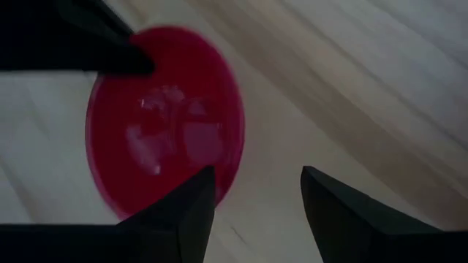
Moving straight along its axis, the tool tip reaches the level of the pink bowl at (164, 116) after 0.055 m.
